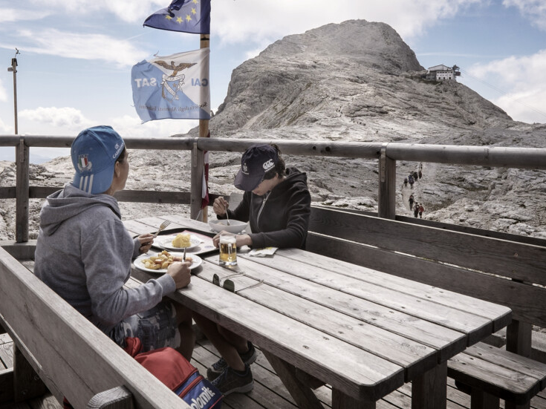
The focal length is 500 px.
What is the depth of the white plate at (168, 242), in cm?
245.4
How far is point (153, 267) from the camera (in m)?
2.123
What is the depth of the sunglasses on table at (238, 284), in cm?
186.7
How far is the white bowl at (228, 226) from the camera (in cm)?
260.9
